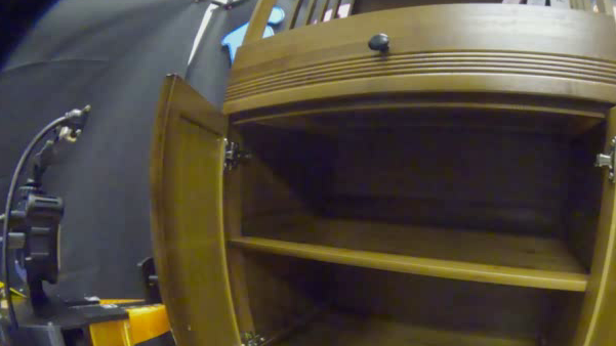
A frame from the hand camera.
I want to know how far the knob near column 378, row 42 is from the camera. Answer in centimeters. Roughly is fine. Answer in JSON.
=> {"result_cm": 36}
How far does the camera sit from the cabinet near column 426, row 56, in centimeters? Roughly is fine. Answer in JSON.
=> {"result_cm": 34}
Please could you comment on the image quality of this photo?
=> Slightly soft, with dim shadowed areas
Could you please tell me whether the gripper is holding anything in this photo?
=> No held object can be seen in this photo.
At what distance from the camera does the surface at column 430, row 65 appear, in centimeters? Roughly is fine. Answer in JSON.
=> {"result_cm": 33}
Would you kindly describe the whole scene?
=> A brown wooden cabinet stands with its doors open, showing an empty interior divided by a shelf. Above the opening is a grooved wooden front with a dark knob. To the left there is a dark grey backdrop, along with some black equipment and an orange object near the bottom.
